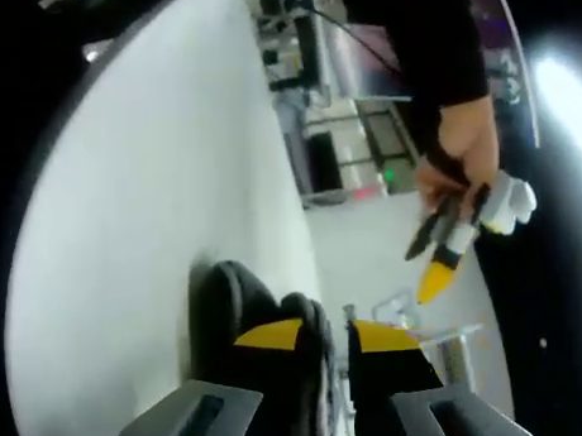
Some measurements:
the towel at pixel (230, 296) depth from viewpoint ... 126 millimeters
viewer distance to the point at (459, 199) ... 282 millimeters
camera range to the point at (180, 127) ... 140 millimeters
